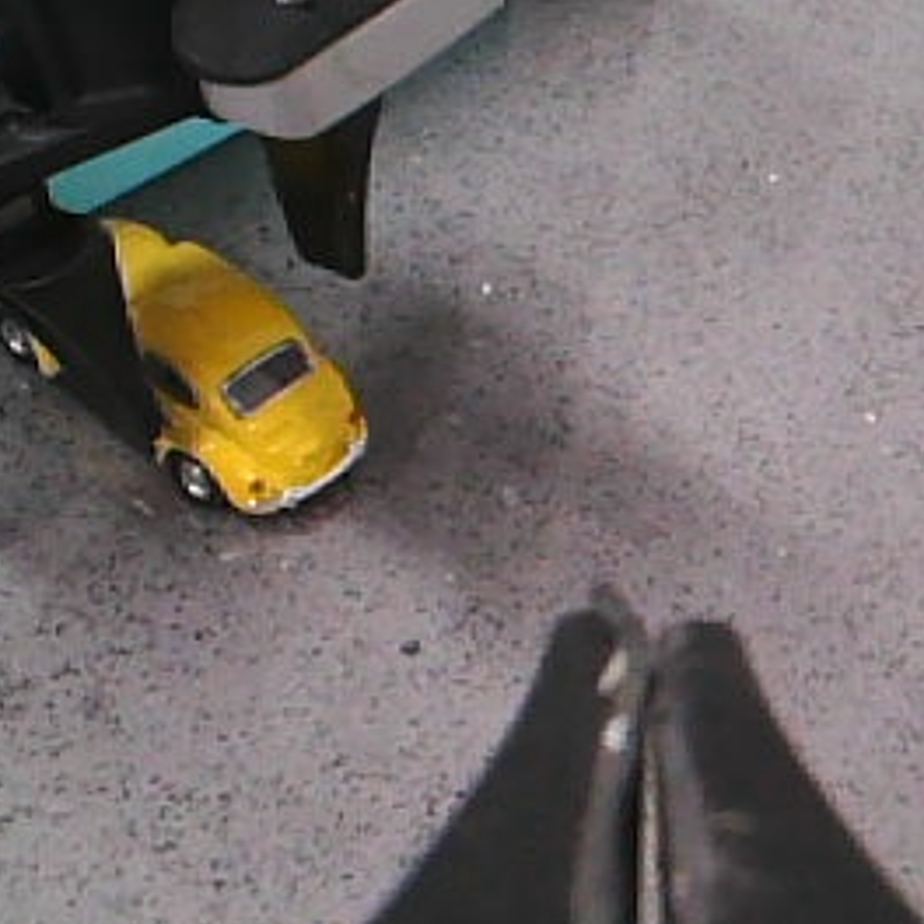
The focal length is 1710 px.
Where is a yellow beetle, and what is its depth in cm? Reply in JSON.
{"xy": [264, 418], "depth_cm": 41.9}
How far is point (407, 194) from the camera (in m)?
0.536
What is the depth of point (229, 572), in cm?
41.8
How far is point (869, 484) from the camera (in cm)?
47.7
